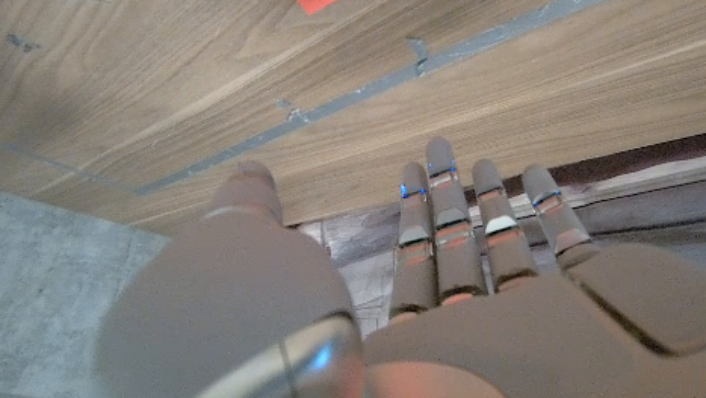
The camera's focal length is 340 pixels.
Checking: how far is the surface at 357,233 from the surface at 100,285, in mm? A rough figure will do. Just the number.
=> 568
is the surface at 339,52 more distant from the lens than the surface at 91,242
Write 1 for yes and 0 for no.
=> 0
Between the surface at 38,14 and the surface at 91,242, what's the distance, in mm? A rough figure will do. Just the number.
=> 598
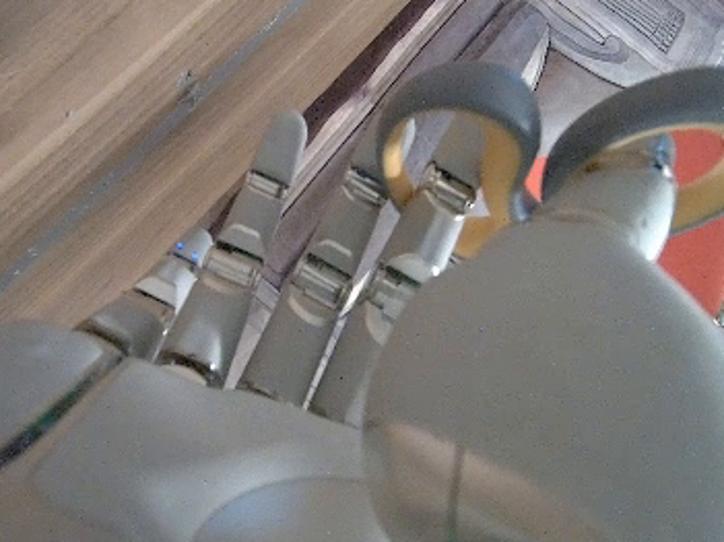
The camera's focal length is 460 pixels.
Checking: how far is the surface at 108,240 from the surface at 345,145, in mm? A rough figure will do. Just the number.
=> 355
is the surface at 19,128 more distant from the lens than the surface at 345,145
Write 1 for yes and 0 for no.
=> 0
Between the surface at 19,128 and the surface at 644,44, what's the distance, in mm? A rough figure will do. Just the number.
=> 894
